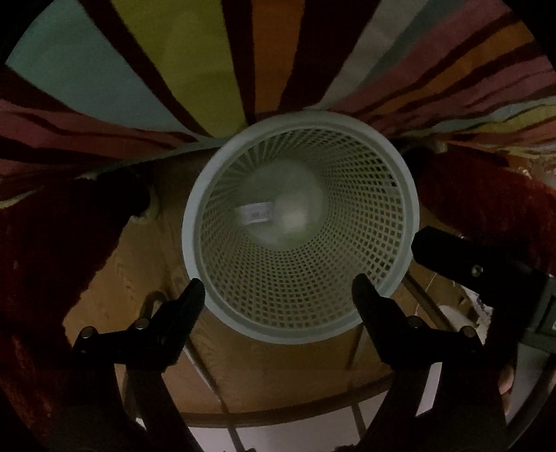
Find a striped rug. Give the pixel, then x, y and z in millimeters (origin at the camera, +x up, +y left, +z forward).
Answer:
[195,62], at (73, 37, 70)

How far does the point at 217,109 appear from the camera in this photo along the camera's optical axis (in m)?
0.127

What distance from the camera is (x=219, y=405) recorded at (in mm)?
574

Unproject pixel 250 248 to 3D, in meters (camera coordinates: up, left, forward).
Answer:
(-0.033, 0.042, 0.320)

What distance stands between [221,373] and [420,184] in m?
0.709

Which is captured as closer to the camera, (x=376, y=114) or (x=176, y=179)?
(x=376, y=114)

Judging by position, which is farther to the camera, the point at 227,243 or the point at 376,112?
the point at 227,243

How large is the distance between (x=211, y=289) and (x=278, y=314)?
92 mm

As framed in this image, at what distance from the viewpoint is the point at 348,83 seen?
4.29 inches

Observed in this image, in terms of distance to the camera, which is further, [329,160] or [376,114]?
[329,160]

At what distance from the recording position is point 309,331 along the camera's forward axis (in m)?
0.228

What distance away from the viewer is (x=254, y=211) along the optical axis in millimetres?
316

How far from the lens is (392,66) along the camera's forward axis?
0.081 meters

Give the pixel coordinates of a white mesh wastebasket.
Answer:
[300, 226]

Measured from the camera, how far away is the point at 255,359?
0.525 metres

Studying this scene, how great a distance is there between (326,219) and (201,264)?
0.228 metres

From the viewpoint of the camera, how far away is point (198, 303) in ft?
0.315

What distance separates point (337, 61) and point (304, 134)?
0.467 ft

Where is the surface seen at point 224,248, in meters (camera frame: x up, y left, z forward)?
(-0.025, 0.062, 0.243)
